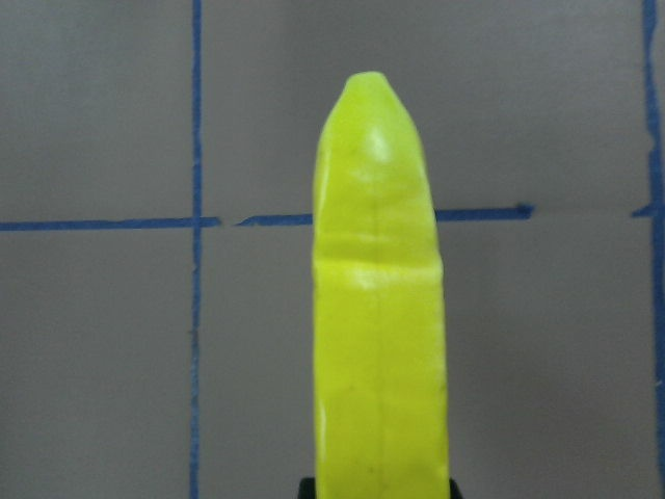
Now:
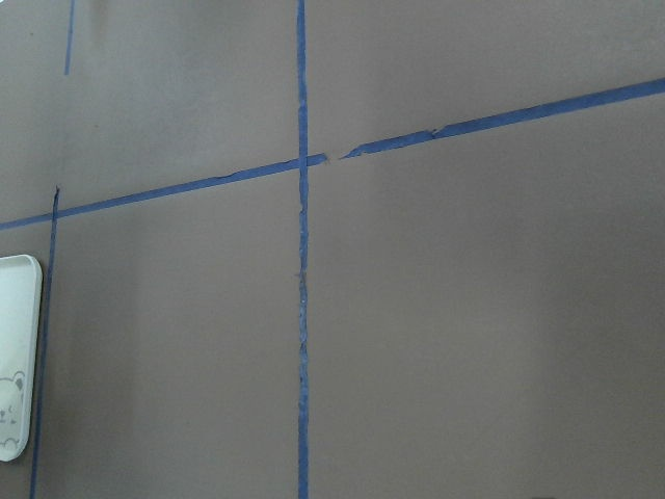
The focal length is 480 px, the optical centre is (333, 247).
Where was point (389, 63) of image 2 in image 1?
[283, 140]
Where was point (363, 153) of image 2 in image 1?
[255, 224]
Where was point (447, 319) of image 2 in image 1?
hidden
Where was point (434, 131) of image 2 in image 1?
hidden
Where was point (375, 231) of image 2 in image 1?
[264, 301]
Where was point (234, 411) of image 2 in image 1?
[126, 452]
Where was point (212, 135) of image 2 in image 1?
[101, 175]
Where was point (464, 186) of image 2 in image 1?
hidden
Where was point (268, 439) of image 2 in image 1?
[160, 479]
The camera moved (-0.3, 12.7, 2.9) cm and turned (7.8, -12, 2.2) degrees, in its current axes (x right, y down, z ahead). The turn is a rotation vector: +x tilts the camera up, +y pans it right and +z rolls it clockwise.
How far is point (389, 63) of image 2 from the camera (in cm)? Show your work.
In image 1: (283, 140)
Lens distortion: small
With the camera's turn undone = (283, 140) rotated by (-7.8, 12, -2.2) degrees = (381, 207)
Disparity in y = 207 - 63 = 144 px
Pixels from centre = 207 - 247 = -40 px
Depth = (focal length × move down - pixels from centre × move ahead) / disparity = (480 × 12.7 - (-40) × 2.9) / 144 = (6096 - (-116)) / 144 = 6212 / 144 = 43.1 cm
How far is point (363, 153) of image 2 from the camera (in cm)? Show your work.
In image 1: (255, 224)
Lens distortion: small
With the camera's turn undone = (255, 224) rotated by (-7.8, 12, -2.2) degrees = (357, 291)
Disparity in y = 291 - 153 = 138 px
Pixels from centre = 291 - 247 = 44 px
Depth = (focal length × move down - pixels from centre × move ahead) / disparity = (480 × 12.7 - 44 × 2.9) / 138 = (6096 - 127.6) / 138 = 5968.4 / 138 = 43.2 cm
